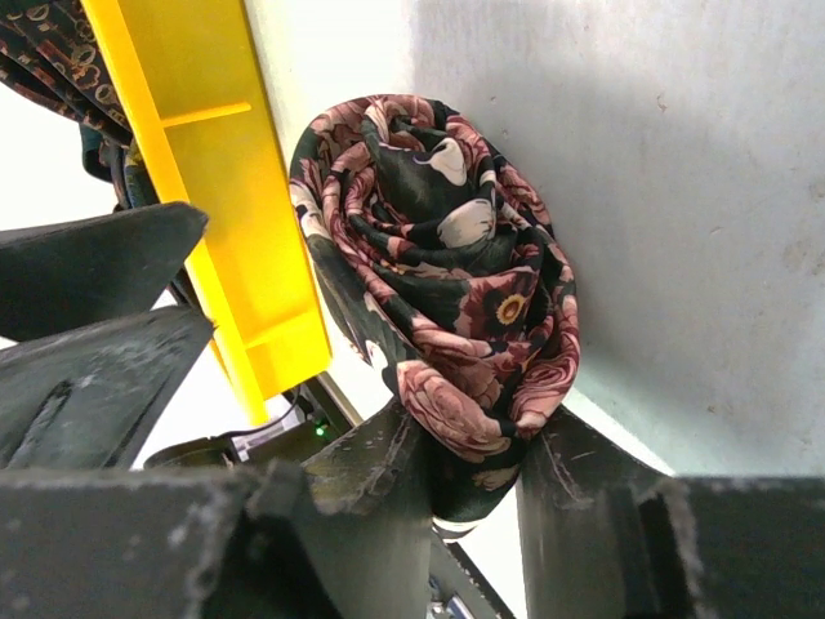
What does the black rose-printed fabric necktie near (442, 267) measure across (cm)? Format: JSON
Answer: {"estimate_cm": 4.9}
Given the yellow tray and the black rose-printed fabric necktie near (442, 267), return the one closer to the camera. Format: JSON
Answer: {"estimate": "black rose-printed fabric necktie"}
